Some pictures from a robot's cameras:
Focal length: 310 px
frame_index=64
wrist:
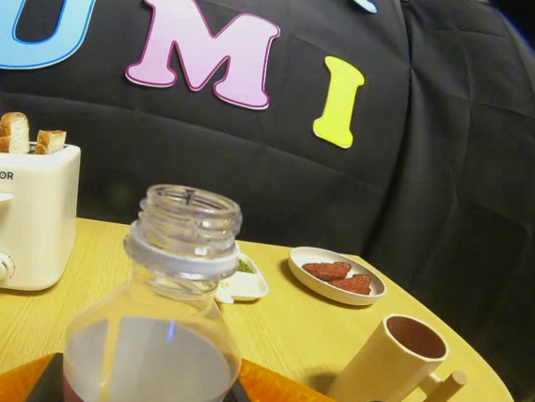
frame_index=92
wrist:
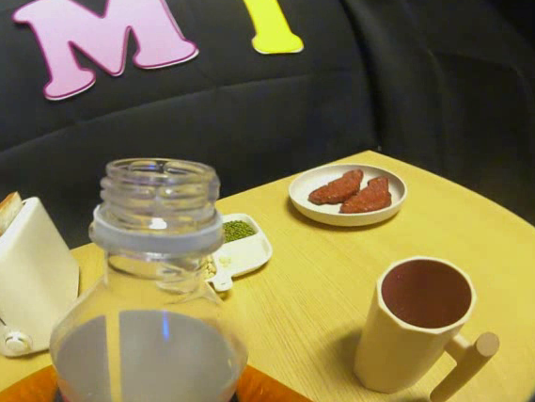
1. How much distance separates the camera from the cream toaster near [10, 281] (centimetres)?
20.7
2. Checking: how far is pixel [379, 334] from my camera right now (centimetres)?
18.6
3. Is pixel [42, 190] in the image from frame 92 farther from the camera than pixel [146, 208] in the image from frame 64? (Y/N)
Y
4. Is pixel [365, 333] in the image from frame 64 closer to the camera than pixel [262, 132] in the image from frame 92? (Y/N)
Y
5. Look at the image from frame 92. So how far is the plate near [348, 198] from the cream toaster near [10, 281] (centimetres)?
50.5
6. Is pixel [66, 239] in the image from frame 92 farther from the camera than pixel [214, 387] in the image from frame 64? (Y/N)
Y
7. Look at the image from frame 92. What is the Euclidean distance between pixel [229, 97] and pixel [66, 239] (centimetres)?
52.2
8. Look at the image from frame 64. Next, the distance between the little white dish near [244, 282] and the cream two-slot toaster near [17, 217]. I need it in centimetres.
31.0
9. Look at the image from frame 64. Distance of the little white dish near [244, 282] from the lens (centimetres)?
42.1
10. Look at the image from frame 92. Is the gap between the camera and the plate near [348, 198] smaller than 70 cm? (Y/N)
Y
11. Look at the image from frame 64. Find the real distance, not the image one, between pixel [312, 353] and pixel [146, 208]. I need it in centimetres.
30.8
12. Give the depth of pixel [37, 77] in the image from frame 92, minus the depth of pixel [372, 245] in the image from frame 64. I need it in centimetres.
-65.4
